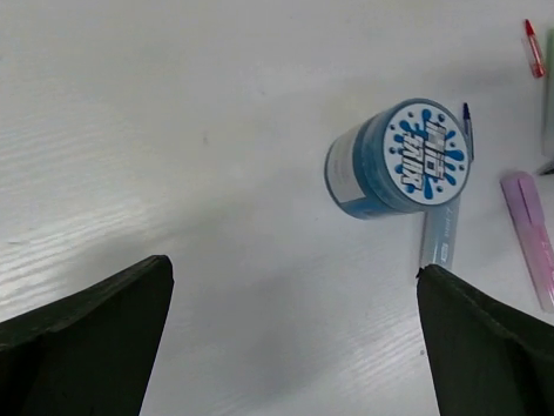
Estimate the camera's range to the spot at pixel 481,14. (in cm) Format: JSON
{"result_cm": 37.2}
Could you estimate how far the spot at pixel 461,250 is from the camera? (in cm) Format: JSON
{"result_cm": 34.0}
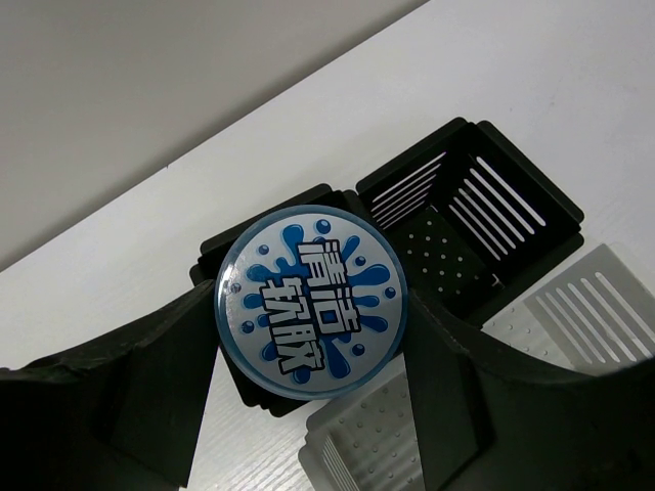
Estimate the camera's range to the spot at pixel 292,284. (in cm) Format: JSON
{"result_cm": 12.3}
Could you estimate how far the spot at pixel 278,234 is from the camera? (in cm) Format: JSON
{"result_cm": 12.5}
